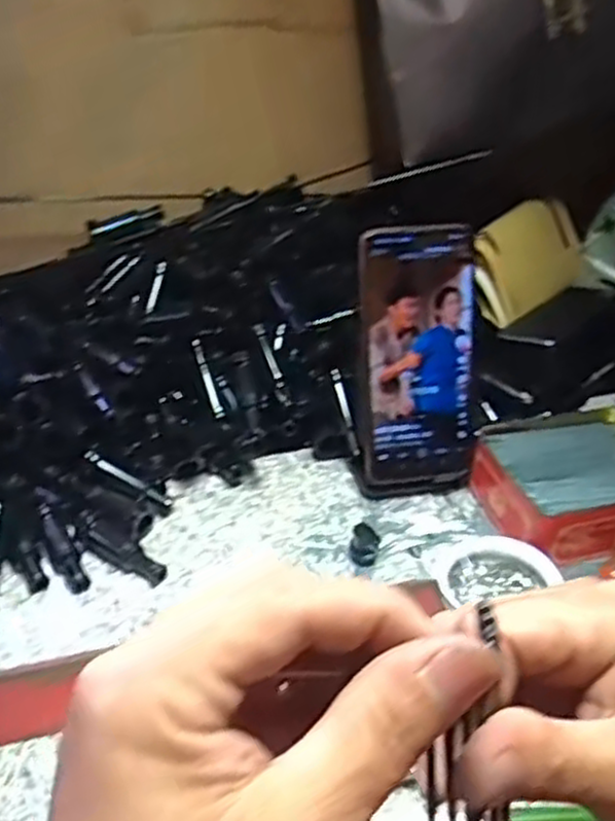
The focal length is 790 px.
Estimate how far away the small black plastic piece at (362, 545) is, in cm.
51.9
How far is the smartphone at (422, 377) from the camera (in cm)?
53.3
